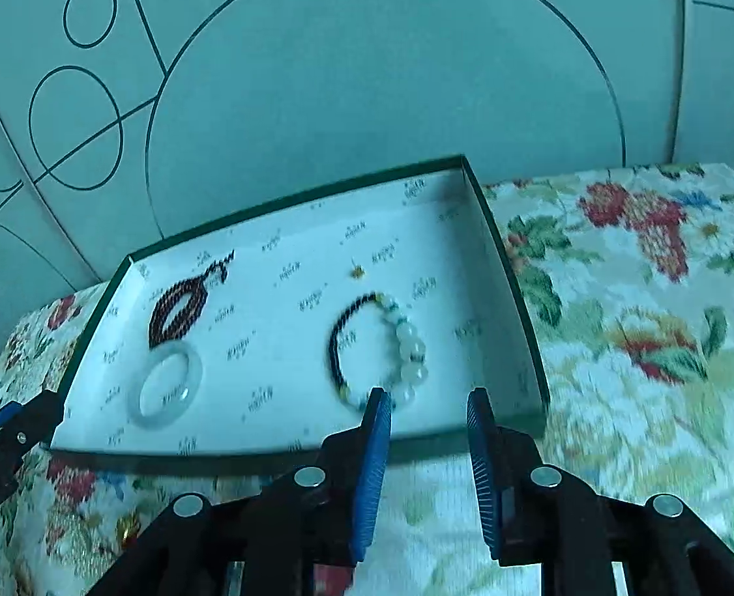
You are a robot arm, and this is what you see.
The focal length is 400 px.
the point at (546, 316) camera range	0.21m
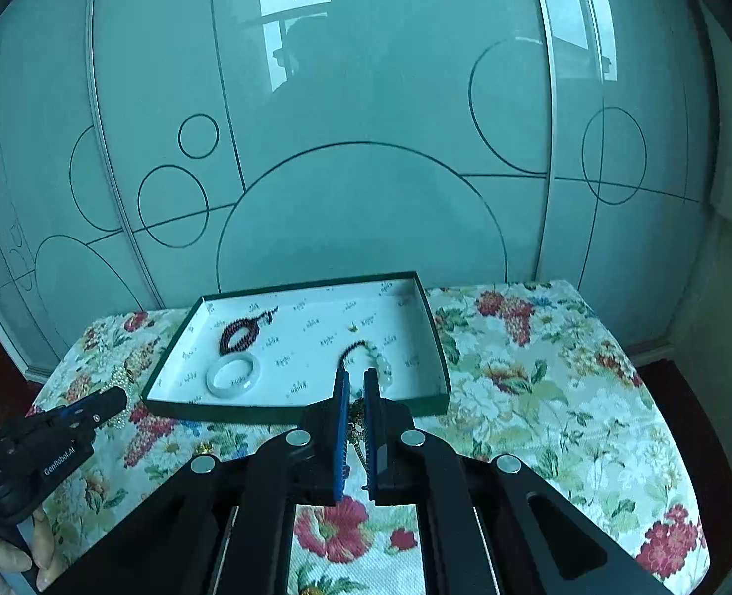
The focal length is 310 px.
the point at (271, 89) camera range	0.33m
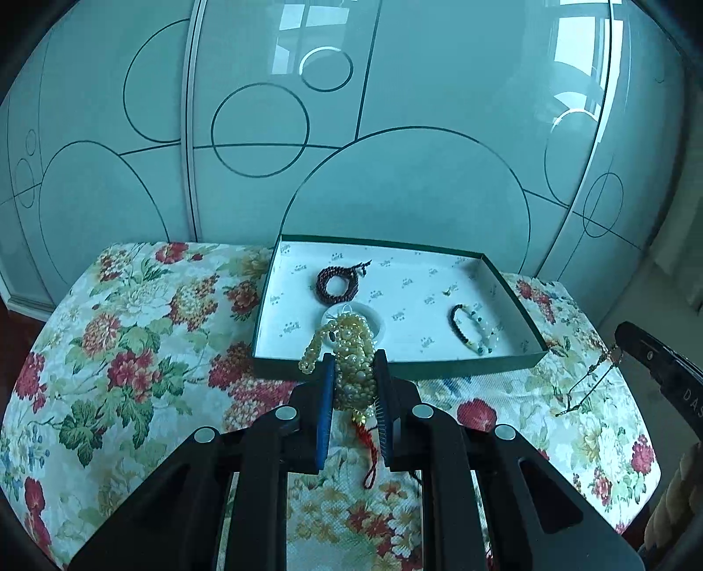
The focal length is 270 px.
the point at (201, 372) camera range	0.22m
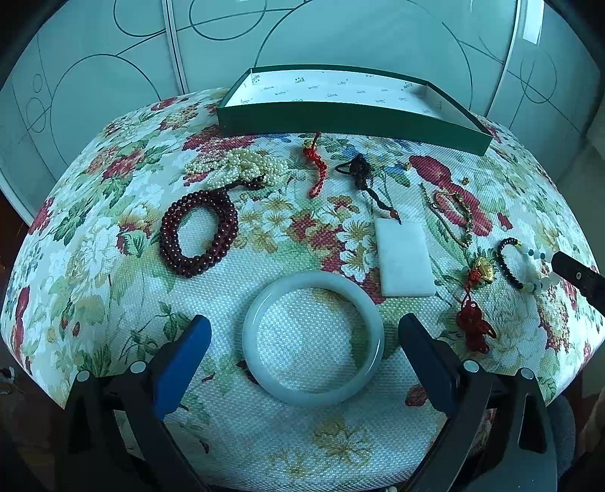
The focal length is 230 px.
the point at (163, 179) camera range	0.18m
